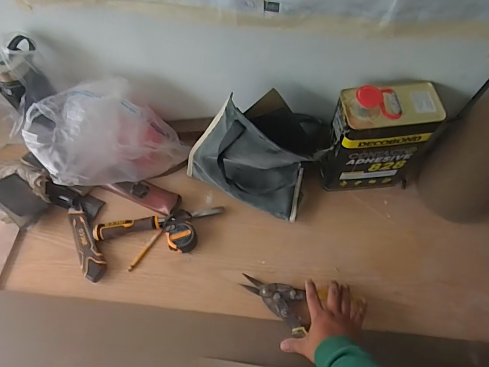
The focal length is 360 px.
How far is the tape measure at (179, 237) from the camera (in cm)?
75.5
